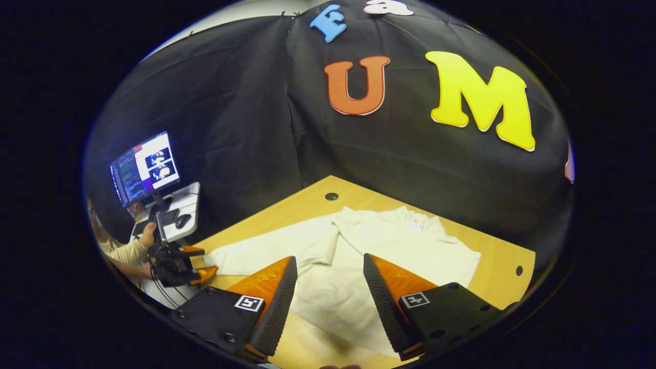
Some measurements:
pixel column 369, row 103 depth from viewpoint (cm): 52.5
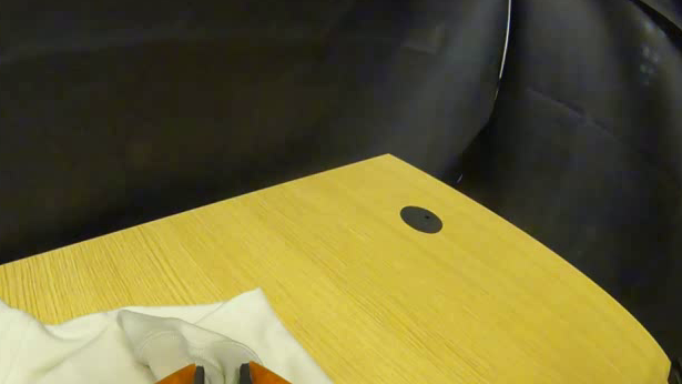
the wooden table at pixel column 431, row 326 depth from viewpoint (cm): 24.8
